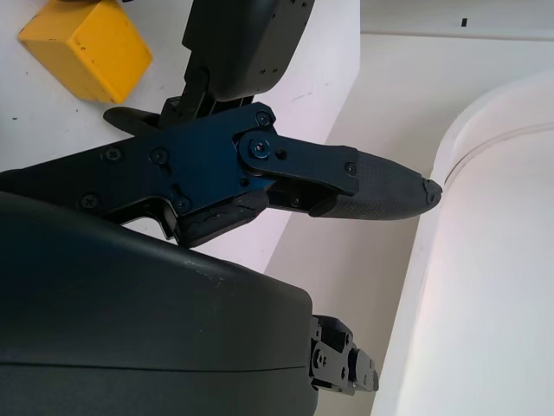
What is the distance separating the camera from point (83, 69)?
0.223 metres

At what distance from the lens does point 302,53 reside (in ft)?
2.111

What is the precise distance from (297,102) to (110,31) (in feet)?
1.619

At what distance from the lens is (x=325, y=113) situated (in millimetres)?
894

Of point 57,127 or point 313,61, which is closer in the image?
point 57,127

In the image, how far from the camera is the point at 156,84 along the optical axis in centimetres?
33.8

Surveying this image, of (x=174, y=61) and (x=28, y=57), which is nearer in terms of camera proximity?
(x=28, y=57)

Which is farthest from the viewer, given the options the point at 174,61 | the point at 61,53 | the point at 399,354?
the point at 399,354

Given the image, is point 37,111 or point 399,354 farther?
point 399,354

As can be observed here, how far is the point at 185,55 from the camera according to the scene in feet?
1.202

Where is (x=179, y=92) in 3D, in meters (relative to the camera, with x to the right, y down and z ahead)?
(-0.115, -0.128, 0.372)

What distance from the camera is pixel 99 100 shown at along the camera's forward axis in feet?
0.828

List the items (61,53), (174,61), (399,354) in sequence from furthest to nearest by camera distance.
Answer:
(399,354)
(174,61)
(61,53)

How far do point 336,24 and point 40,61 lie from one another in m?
0.706

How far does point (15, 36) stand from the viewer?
21.6 cm

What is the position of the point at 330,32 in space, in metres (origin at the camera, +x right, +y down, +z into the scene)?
(0.103, -0.396, 0.760)

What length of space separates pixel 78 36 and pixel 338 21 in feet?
2.362

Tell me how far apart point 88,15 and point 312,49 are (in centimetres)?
54.8

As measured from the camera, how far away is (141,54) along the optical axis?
10.12 inches

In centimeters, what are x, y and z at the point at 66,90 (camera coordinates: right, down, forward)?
(-16.5, -8.9, 25.5)

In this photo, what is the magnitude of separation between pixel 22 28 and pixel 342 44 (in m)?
0.789

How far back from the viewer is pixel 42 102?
241 mm

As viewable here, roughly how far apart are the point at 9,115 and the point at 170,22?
17.7 cm
